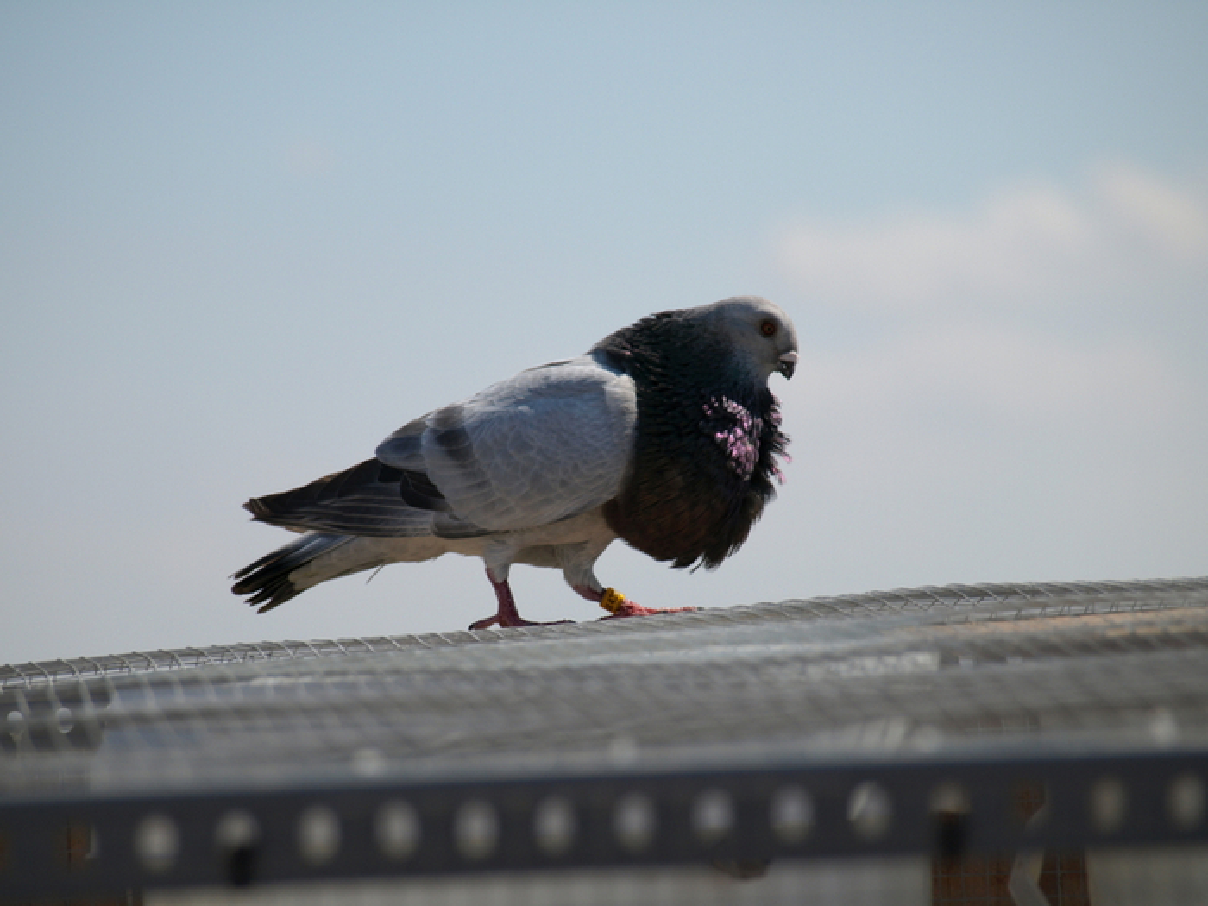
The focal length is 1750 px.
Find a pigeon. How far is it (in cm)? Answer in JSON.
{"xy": [563, 468], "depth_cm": 90.0}
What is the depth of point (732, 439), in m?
0.920
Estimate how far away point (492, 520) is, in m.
0.918
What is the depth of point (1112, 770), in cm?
46.7
